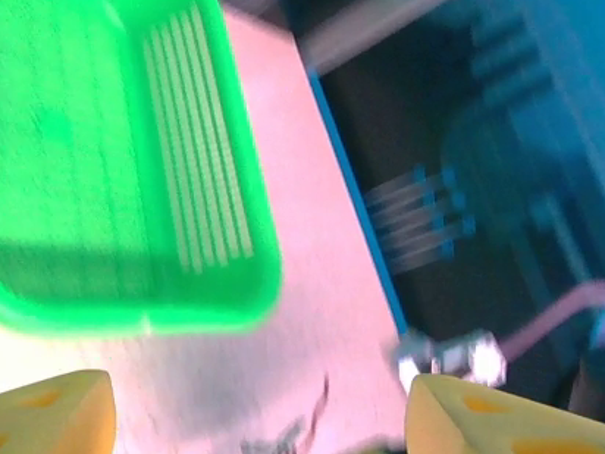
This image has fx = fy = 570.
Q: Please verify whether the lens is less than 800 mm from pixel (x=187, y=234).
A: yes
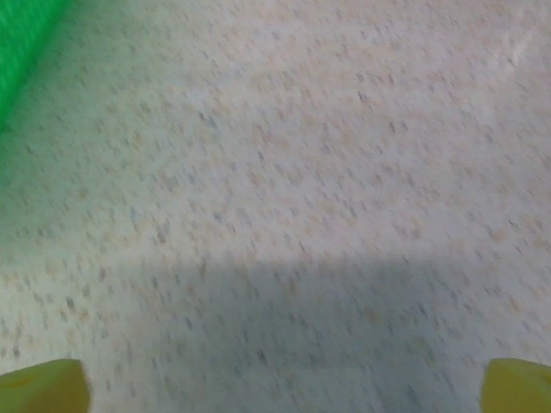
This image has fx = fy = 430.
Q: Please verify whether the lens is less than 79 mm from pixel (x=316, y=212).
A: no
